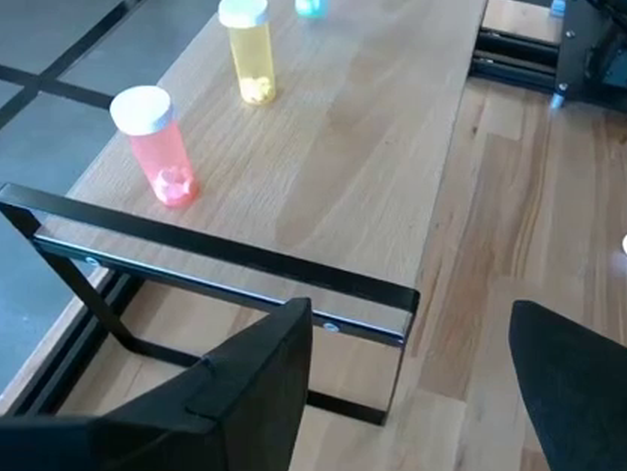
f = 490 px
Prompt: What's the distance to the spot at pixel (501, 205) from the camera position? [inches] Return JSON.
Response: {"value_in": 17.6}

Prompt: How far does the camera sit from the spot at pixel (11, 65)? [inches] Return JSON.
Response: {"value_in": 77.1}

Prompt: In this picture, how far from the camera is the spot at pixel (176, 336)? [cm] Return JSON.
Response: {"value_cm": 39.3}

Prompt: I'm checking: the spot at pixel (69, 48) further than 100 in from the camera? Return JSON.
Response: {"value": false}

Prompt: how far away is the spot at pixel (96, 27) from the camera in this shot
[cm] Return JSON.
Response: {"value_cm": 207.9}

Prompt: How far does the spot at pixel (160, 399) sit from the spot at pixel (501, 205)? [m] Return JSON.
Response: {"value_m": 0.435}

